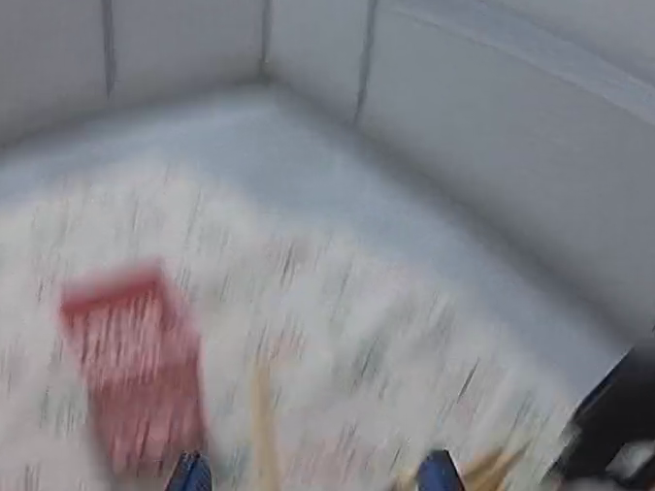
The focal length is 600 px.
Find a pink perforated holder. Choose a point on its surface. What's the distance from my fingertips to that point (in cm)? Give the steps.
Where the fingertips would meet: at (317, 476), depth ≈ 13.1 cm
Pink perforated holder: at (126, 322), depth ≈ 37.5 cm
Ahead = object depth - fingertip depth = 37.5 - 13.1 = 24.4 cm
Right of the fingertips ≈ -12.4 cm
Down from the fingertips ≈ -3.4 cm
Distance = √(ahead² + right² + down²) = √(24.4² + (-12.4)² + (-3.4)²) = 27.6 cm
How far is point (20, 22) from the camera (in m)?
1.01
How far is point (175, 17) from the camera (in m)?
1.21
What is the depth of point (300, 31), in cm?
126.2
